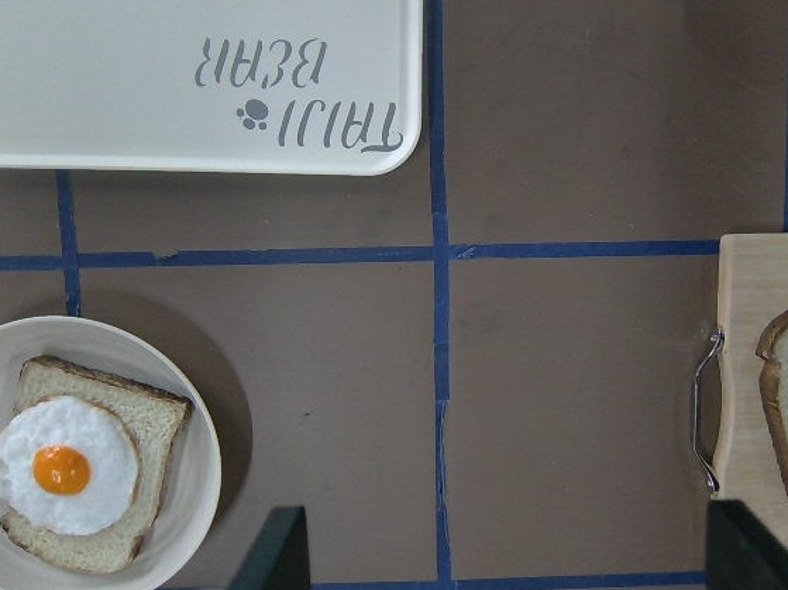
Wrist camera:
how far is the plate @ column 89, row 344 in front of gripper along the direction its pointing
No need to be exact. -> about 0.27 meters
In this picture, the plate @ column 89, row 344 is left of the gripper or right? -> left
